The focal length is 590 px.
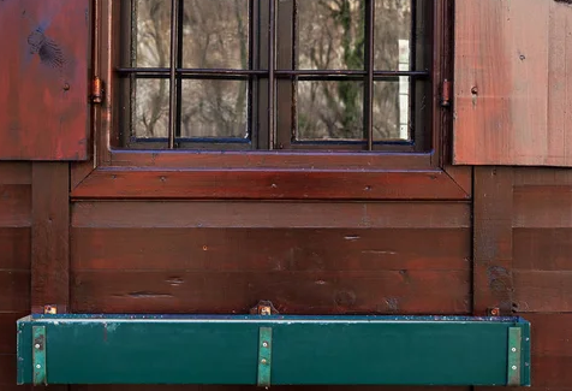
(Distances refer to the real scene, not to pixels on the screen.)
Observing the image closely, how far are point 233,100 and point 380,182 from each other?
65 cm

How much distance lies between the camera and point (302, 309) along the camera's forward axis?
84.8 inches

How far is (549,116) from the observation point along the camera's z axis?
2085 mm

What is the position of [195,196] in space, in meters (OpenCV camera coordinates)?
(-0.33, 0.00, 2.11)

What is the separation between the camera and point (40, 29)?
2038mm

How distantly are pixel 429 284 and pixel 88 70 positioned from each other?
145cm

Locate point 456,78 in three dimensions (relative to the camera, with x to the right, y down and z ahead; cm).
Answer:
(60, -41, 208)

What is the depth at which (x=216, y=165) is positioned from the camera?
7.00ft

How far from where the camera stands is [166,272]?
7.02ft

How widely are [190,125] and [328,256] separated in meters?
0.73

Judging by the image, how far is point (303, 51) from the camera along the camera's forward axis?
228cm

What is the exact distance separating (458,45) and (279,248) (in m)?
0.97

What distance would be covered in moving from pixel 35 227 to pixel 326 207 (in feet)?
3.46

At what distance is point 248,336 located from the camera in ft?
6.58

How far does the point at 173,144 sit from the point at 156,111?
0.54ft

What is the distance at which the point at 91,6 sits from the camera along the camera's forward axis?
6.87 ft

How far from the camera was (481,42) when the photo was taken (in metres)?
2.08

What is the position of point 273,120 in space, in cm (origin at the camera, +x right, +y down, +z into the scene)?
(-5, -28, 221)
